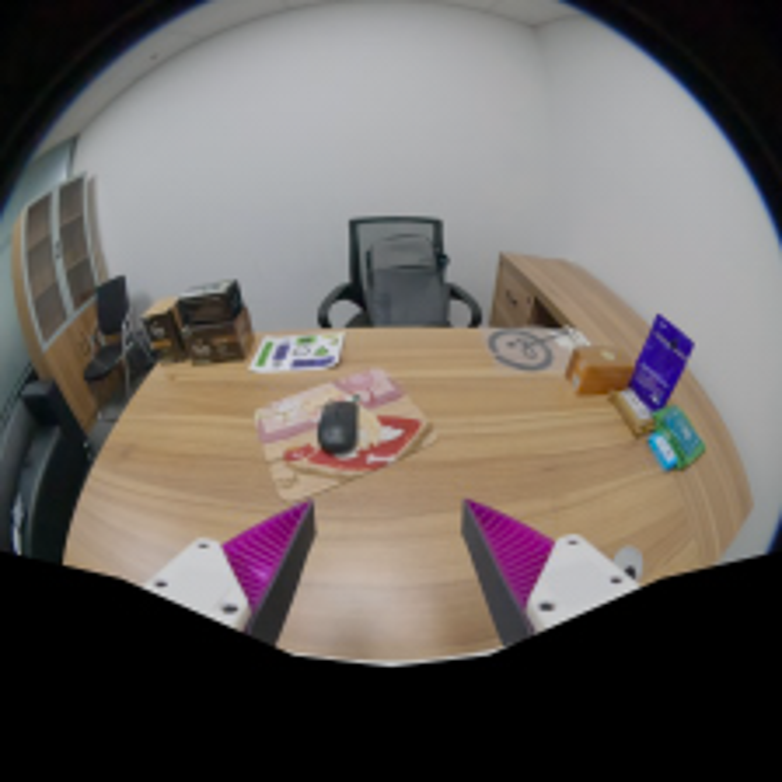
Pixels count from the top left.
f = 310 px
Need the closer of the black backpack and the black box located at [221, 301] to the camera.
Checking the black backpack against the black box located at [221, 301], the one with less depth is the black box.

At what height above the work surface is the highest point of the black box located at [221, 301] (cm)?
Measured up from the work surface, the highest point of the black box located at [221, 301] is at 16.8 centimetres.

